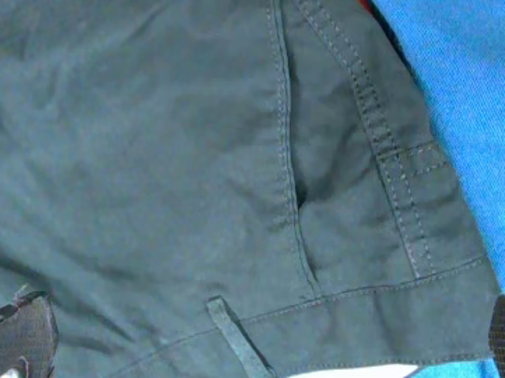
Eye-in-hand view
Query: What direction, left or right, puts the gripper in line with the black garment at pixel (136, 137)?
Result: left
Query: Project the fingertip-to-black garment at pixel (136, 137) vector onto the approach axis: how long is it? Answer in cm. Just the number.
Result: 15
